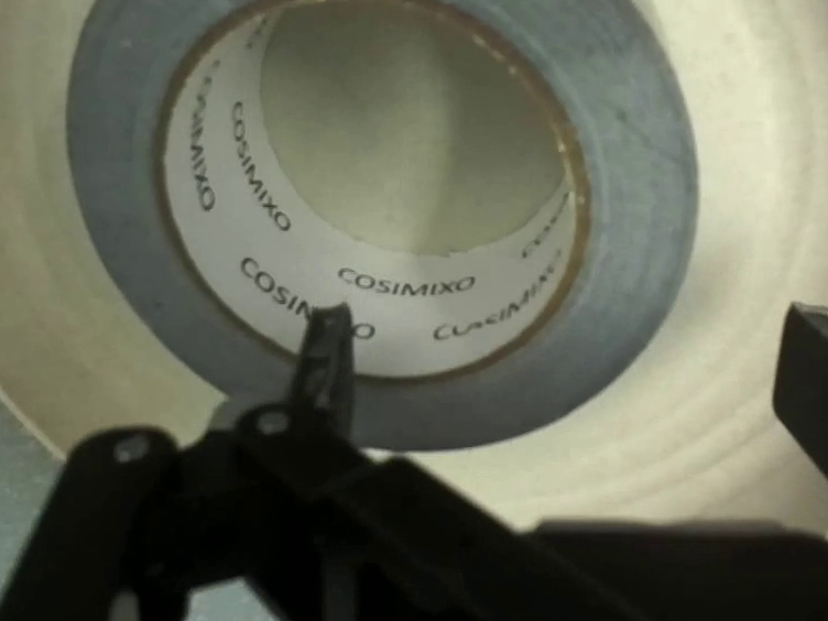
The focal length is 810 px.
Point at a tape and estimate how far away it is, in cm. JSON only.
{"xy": [453, 366], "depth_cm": 17.2}
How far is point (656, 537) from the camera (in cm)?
9.4
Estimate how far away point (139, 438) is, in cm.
10.9
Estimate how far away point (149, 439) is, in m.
0.110
